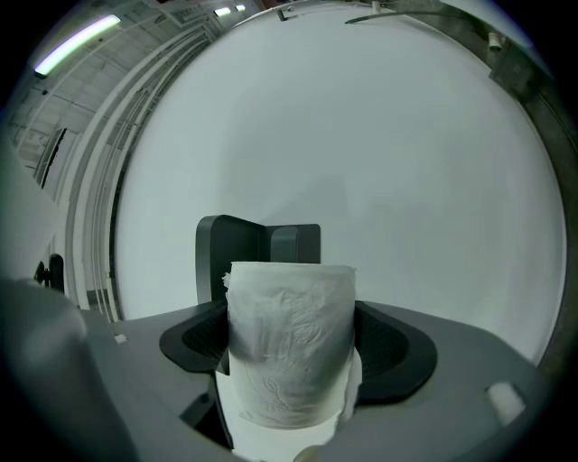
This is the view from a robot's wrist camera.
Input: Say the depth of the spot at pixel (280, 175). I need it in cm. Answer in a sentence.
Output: Seen from the camera, the spot at pixel (280, 175) lies at a depth of 18.2 cm.
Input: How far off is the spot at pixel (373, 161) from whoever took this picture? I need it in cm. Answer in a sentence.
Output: Along the camera's viewing axis, the spot at pixel (373, 161) is 14.8 cm out.
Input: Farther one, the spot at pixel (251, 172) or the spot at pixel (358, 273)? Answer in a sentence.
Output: Checking the spot at pixel (251, 172) against the spot at pixel (358, 273), the farther from the camera turns out to be the spot at pixel (251, 172).
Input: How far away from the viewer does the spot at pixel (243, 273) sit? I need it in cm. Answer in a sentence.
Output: The spot at pixel (243, 273) lies at roughly 6.8 cm from the camera.
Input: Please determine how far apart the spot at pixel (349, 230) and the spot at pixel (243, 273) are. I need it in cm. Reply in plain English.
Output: Straight-line distance, the spot at pixel (349, 230) to the spot at pixel (243, 273): 13.0 cm.
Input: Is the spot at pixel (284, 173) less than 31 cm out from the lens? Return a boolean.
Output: True
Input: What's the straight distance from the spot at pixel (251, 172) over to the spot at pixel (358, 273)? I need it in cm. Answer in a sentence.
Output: From the spot at pixel (251, 172) to the spot at pixel (358, 273) it is 20.4 cm.
